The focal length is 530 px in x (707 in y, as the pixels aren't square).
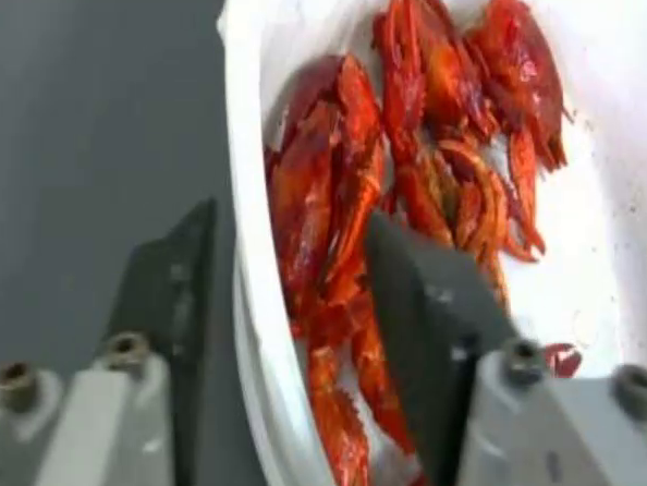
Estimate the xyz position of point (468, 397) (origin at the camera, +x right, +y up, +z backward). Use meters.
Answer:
(0.024, -0.019, -0.092)

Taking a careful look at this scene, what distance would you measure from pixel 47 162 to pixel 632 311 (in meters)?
0.227

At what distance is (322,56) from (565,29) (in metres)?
0.105

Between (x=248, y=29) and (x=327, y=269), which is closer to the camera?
(x=248, y=29)

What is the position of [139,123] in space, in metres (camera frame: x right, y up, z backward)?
(-0.070, 0.034, -0.195)

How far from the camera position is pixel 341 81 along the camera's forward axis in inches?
6.95

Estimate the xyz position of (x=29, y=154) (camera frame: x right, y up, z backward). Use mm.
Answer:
(-105, 24, -176)

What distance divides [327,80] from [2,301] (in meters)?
0.120

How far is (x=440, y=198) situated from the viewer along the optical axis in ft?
0.604

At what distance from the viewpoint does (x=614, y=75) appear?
22.5cm

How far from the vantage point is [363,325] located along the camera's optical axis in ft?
0.522

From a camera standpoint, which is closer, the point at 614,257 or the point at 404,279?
the point at 404,279

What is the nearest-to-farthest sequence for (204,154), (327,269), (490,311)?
(490,311) < (327,269) < (204,154)

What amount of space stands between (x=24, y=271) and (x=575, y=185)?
214mm

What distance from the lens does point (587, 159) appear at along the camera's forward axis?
234mm

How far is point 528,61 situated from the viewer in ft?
0.689

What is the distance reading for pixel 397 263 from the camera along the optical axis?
112 mm

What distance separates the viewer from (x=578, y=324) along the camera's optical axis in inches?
8.64

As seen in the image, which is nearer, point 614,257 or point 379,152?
point 379,152

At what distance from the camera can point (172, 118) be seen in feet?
0.657

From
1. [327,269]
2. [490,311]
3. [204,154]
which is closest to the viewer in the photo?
[490,311]

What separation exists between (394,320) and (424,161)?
83 millimetres

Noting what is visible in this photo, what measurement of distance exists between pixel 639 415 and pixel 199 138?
15.8 centimetres
